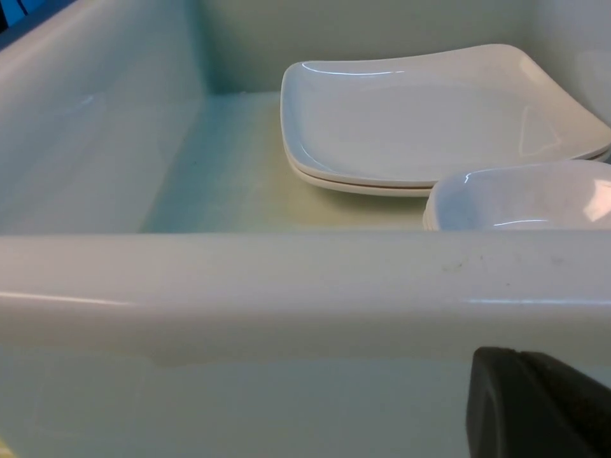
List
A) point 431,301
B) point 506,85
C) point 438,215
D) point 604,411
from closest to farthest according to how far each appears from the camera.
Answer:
point 604,411 < point 431,301 < point 438,215 < point 506,85

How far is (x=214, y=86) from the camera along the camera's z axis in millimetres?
595

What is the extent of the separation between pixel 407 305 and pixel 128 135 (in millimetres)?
311

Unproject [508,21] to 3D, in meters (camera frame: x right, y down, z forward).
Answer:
(0.197, -0.201, 0.563)

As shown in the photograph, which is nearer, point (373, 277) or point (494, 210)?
point (373, 277)

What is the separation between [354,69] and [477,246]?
0.449 metres

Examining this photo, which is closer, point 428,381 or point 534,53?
point 428,381

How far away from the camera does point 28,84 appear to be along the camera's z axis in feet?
0.926

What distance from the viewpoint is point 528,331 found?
0.425 ft

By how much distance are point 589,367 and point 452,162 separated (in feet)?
0.962

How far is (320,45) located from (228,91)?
0.106 metres

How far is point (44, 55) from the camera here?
297mm

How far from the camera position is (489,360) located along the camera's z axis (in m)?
0.108

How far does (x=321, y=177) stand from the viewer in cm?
38.8

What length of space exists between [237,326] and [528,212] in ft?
0.829

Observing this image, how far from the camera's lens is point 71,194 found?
0.318 metres

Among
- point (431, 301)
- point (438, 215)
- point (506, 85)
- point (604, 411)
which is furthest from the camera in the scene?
point (506, 85)

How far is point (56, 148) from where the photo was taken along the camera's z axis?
0.998ft

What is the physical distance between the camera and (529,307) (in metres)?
0.128

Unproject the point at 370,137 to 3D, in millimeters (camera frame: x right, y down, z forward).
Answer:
(50, -71, 450)

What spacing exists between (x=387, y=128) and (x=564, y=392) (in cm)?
38.3

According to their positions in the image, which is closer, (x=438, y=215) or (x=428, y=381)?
(x=428, y=381)

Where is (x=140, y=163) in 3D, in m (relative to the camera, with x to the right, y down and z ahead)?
(-0.118, -0.047, 0.411)
